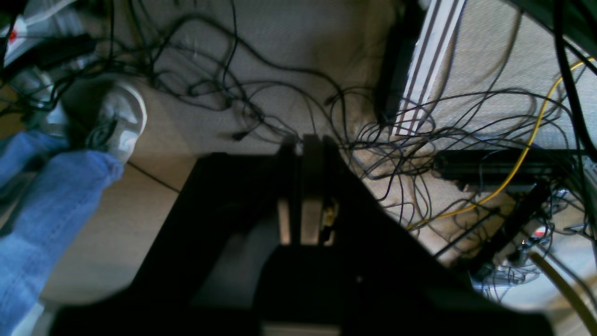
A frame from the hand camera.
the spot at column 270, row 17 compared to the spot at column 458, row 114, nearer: The spot at column 270, row 17
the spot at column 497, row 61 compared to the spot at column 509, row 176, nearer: The spot at column 497, row 61
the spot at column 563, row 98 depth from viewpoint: 23.6 inches
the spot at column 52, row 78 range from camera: 25.2 inches
